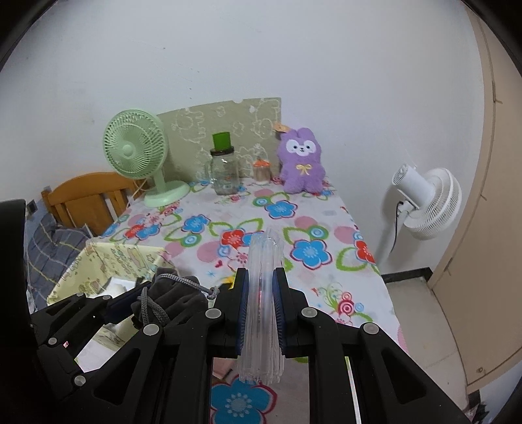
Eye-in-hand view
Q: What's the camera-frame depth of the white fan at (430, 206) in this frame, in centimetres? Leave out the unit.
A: 50.0
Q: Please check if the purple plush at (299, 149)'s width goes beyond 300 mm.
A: no
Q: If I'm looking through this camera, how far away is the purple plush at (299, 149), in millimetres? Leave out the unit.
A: 570
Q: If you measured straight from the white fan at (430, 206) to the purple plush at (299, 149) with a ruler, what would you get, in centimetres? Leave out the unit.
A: 49.6
